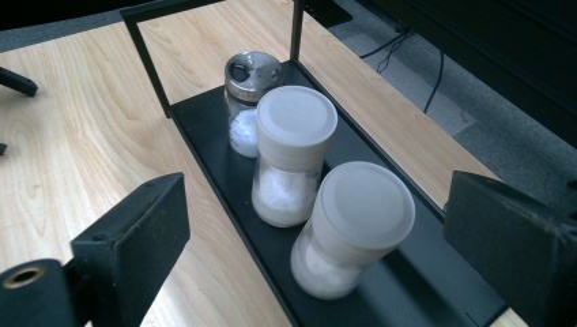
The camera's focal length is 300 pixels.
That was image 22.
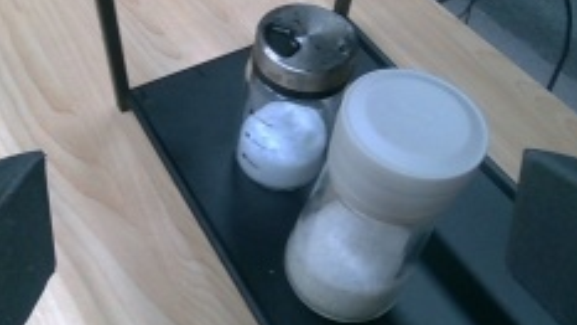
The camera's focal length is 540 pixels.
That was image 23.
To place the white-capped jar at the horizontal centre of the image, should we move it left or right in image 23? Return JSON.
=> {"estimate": "left"}
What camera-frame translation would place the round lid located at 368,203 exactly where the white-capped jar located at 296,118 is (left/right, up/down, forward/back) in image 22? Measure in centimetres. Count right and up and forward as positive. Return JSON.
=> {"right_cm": -4.0, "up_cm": 5.4, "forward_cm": 3.2}
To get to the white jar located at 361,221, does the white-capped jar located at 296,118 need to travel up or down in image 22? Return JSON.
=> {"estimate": "down"}
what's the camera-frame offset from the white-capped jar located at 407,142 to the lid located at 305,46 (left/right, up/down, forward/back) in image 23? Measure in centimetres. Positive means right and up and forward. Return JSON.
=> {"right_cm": -2.6, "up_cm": 5.0, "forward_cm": 8.1}
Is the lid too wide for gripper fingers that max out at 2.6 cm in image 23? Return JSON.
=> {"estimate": true}
